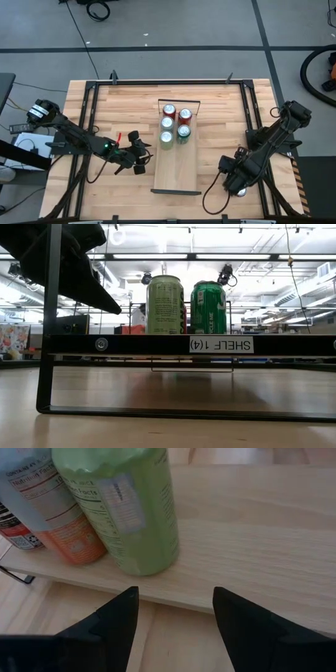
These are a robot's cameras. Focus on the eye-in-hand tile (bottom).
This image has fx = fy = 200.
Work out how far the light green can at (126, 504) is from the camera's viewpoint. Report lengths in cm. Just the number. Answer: 11.8
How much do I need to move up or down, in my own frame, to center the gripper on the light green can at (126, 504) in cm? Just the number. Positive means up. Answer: 4.7
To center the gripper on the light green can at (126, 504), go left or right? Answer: left
